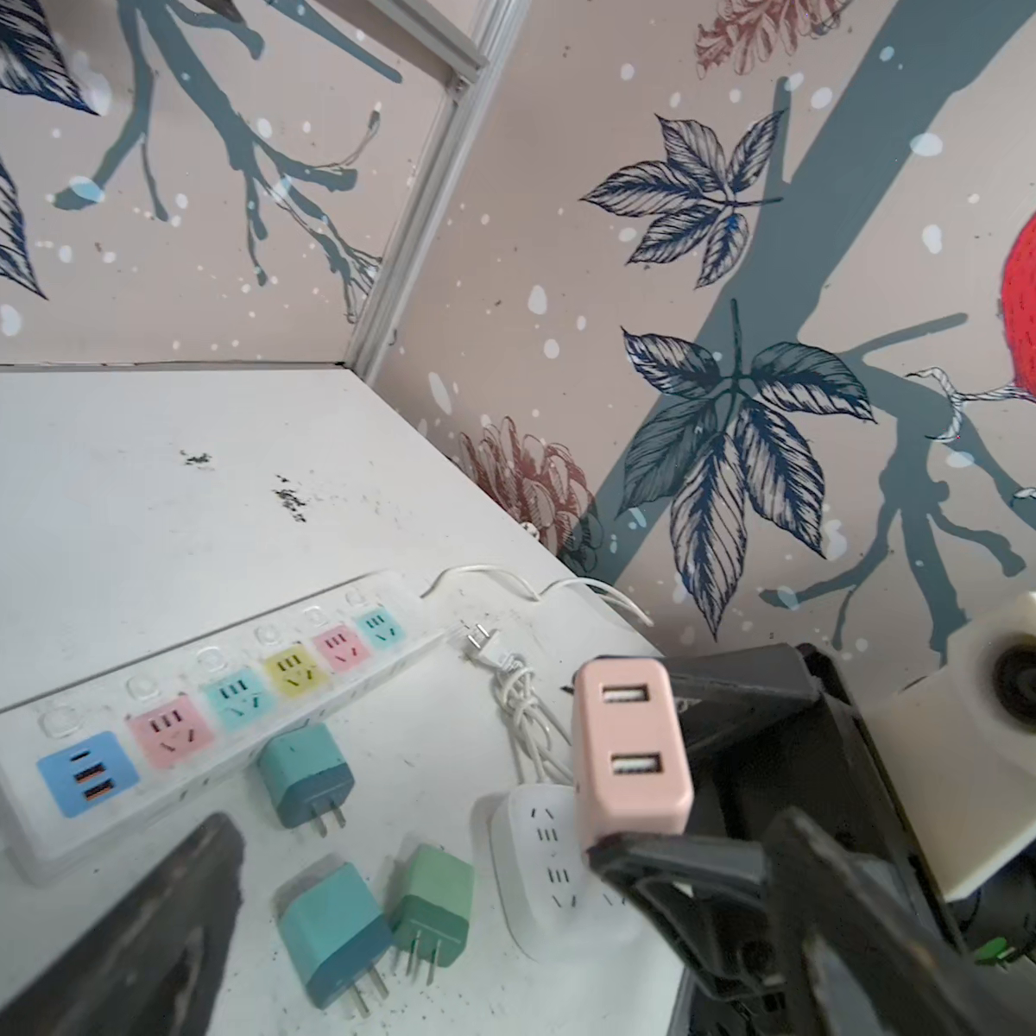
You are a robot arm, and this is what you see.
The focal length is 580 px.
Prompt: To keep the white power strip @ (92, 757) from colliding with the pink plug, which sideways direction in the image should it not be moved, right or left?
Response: right

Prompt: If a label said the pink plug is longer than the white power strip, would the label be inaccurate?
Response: yes

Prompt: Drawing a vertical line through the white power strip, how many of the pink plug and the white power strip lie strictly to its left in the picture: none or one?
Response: none

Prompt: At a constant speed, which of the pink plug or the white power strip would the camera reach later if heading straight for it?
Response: the white power strip

